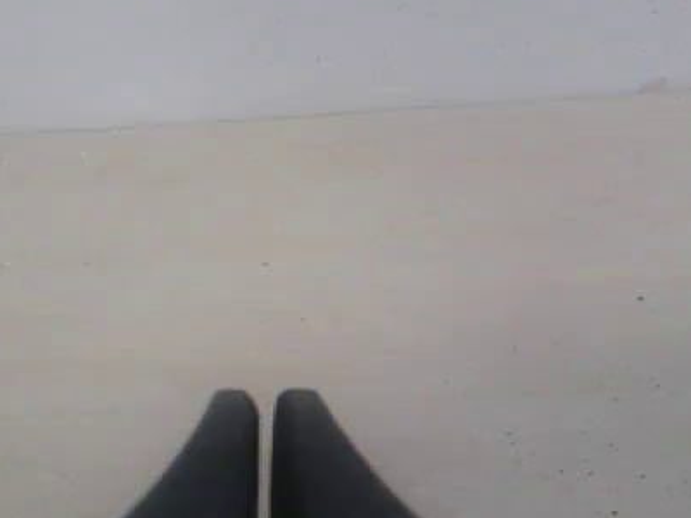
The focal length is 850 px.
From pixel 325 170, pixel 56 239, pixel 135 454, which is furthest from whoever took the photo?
pixel 325 170

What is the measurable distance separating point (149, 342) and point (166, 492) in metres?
0.36

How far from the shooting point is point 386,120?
0.69m

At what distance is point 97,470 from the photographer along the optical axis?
36.1 centimetres

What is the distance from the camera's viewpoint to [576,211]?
0.56m

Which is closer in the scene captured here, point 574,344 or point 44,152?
point 574,344

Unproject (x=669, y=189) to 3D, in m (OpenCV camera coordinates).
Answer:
(0.213, -0.046, 0.589)

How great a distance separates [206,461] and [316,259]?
0.41 metres

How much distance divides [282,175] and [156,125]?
0.14m

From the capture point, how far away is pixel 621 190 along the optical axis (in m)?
0.59

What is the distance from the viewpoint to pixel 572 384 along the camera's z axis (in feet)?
1.37

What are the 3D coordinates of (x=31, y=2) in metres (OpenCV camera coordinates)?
(-0.224, -0.183, 0.595)

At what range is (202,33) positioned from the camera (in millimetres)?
632

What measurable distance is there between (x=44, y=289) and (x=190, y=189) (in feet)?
0.46

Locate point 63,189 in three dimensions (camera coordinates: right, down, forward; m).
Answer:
(-0.197, -0.049, 0.580)

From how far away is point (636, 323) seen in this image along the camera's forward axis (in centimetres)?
46.0

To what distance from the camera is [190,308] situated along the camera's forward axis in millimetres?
463

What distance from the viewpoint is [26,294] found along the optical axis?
47.2cm

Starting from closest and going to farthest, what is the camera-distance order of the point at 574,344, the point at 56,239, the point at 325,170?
the point at 574,344, the point at 56,239, the point at 325,170

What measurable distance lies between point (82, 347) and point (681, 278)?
1.089ft

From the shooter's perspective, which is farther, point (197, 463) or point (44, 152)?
point (44, 152)

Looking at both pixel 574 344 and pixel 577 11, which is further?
pixel 577 11

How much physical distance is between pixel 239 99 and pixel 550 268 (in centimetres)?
29.2
